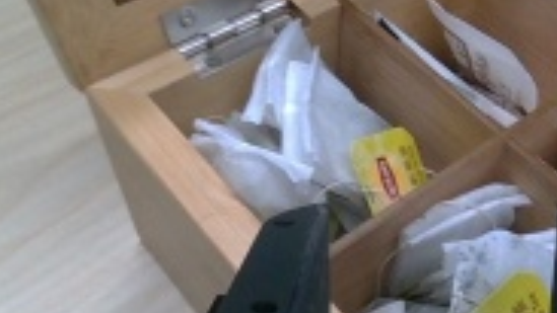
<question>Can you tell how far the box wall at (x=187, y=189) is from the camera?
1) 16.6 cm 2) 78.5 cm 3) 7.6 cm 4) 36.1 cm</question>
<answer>1)</answer>
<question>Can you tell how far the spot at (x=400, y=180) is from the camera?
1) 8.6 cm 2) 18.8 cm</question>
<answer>2)</answer>
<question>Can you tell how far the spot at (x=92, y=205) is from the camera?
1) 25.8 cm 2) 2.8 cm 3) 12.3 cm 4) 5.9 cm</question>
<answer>1)</answer>
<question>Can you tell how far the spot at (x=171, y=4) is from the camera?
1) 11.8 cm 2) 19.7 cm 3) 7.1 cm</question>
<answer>2)</answer>
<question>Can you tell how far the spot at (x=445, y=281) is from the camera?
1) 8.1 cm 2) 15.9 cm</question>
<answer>2)</answer>
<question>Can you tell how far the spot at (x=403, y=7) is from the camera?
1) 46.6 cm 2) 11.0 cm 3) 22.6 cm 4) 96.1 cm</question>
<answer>3)</answer>
